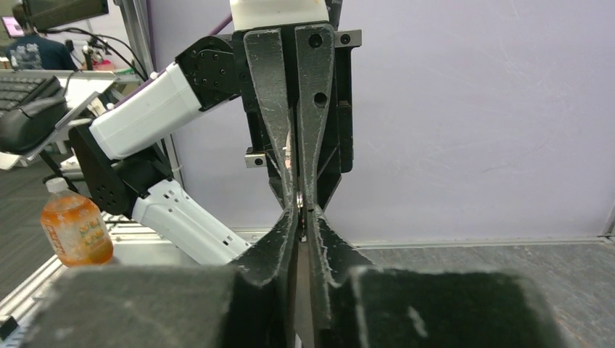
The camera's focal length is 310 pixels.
Input: What is the distance between the camera and pixel column 537, row 170?
Output: Approximately 0.681 m
Input: Depth to pixel column 276, row 180, please.
Output: Approximately 0.218 m
Input: What's the depth to pixel column 300, row 160?
Output: Approximately 0.175 m
Input: How far away from the viewer does pixel column 331, row 83 sit?
Output: Approximately 0.178 m
